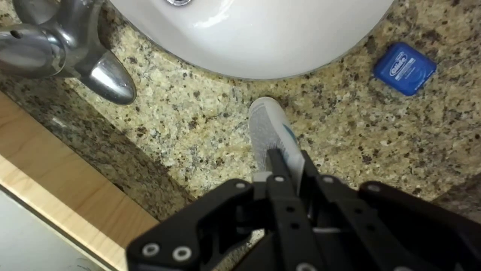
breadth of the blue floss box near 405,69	2 inches
